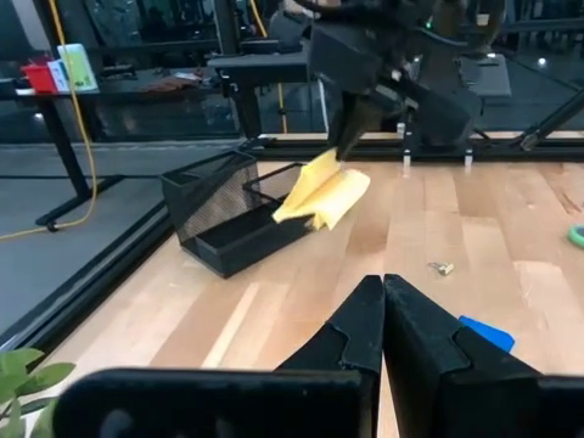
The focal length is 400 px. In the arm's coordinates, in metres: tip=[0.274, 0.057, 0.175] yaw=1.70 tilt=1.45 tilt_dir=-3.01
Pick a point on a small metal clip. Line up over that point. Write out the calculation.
Small metal clip: pixel (441, 268)
Where the gripper would land: below the picture
Error right in the picture ≈ 0.083 m
Error up in the picture ≈ 0.276 m
Picture right, in the arm's axes = (cos(yaw), sin(yaw)) = (cos(1.70), sin(1.70)) = (-0.129, 0.992)
Picture up, in the arm's axes = (-sin(yaw), cos(yaw)) = (-0.992, -0.129)
Move = error right × picture right + error up × picture up = 0.083 × (-0.129, 0.992) + 0.276 × (-0.992, -0.129) = (-0.284, 0.047) m
Goal = tip + move = (0.274, 0.057) + (-0.284, 0.047) = (-0.010, 0.104) m
Length of the move = √((-0.284)² + 0.047²) = 0.288 m
Already lined up (within 0.02 m)? 0.288 ≥ 0.02, so no
